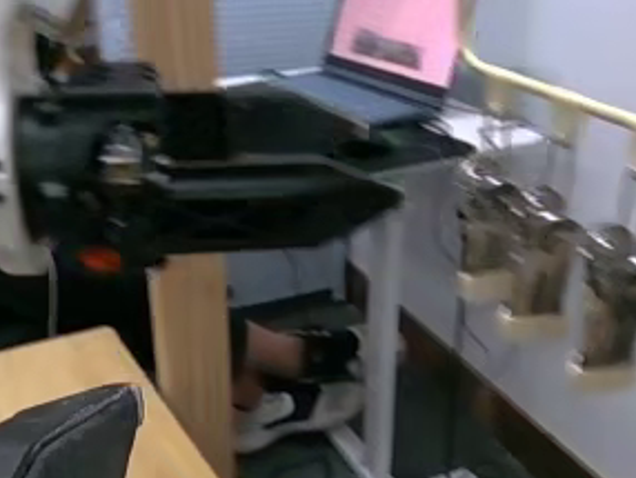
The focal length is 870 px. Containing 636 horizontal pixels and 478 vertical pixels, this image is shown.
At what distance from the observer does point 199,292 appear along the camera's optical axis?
62.4 cm

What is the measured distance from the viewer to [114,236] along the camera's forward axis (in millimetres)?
262

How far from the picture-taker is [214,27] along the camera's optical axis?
1.968ft

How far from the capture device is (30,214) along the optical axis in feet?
0.845

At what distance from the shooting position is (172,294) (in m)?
0.622

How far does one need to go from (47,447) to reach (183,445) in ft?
1.708

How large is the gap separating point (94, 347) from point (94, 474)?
0.640 metres

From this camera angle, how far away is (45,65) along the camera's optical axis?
28.8 centimetres

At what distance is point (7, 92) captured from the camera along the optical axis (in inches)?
10.01

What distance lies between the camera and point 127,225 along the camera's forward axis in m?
0.259

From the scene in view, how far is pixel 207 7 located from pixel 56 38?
0.330 m

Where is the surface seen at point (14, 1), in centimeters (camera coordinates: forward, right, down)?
(25.2, -8.4, -6.6)

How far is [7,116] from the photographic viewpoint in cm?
25.3

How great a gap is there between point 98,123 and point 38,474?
0.194 metres

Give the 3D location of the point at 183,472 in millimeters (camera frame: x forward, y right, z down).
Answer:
(555, -86, 150)

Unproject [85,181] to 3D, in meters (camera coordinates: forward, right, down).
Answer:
(0.253, -0.066, -0.016)
